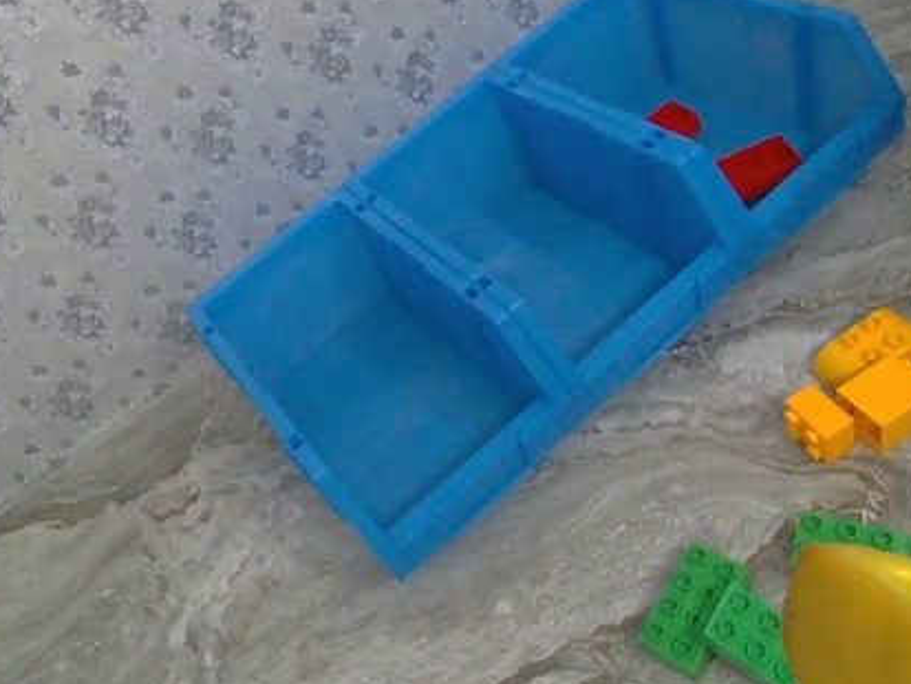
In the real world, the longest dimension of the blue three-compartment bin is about 46 centimeters.
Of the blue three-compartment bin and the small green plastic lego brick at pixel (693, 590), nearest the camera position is the small green plastic lego brick.
